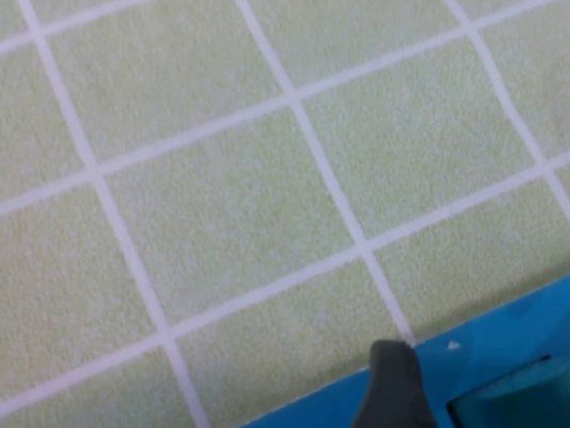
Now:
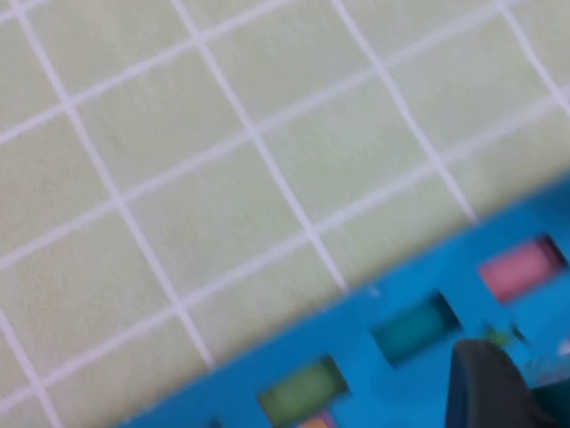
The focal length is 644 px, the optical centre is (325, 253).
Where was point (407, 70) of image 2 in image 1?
[508, 38]
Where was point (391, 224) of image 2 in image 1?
[477, 246]
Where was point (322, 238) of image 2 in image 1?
[378, 257]
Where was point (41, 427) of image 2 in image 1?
out of view
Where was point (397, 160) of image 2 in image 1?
[490, 159]
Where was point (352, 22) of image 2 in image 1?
out of view
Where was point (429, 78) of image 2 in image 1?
[537, 51]
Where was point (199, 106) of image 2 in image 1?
[218, 56]
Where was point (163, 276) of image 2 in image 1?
[148, 291]
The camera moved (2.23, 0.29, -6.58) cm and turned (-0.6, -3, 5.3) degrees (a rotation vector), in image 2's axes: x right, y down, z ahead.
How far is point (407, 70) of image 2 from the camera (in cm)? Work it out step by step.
Same point in image 1: (508, 38)
Lens distortion: small
With the camera's turn undone = (508, 38) rotated by (0.6, 3, -5.3) degrees = (524, 9)
Disparity in x = 524 - 407 = 117 px
Pixels from centre = 524 - 325 = 199 px
Depth = (focal length * move right - pixels from centre * move ahead) / disparity = (644 * 2.23 - 199 * (-6.58)) / 117 = (1436.12 - (-1309.42)) / 117 = 2745.54 / 117 = 23.5 cm
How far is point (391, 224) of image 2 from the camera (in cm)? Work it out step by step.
Same point in image 1: (477, 246)
Lens distortion: small
With the camera's turn undone = (477, 246) rotated by (0.6, 3, -5.3) degrees = (511, 223)
Disparity in x = 511 - 391 = 120 px
Pixels from centre = 511 - 325 = 186 px
Depth = (focal length * move right - pixels from centre * move ahead) / disparity = (644 * 2.23 - 186 * (-6.58)) / 120 = (1436.12 - (-1223.88)) / 120 = 2660 / 120 = 22.2 cm
